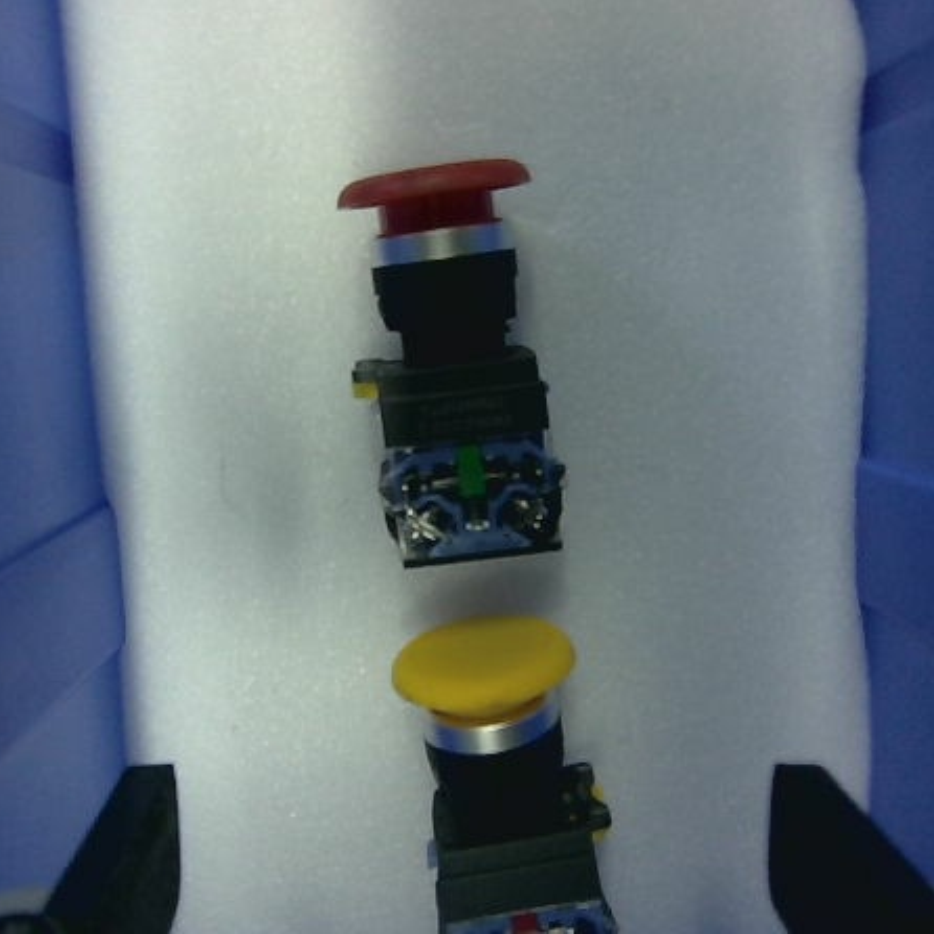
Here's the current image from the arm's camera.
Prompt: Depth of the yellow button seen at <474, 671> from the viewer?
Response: 198 millimeters.

